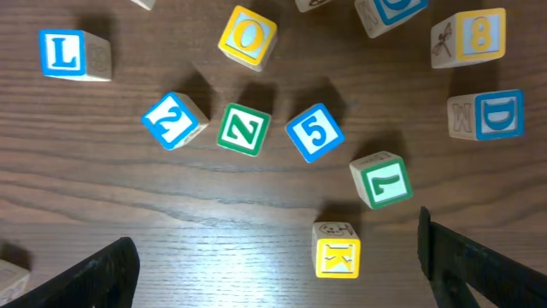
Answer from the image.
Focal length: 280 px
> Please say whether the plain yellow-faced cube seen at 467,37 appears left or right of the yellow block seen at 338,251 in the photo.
right
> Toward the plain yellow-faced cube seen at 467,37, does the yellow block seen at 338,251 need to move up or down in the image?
up
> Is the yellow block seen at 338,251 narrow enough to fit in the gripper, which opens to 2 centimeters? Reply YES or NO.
NO
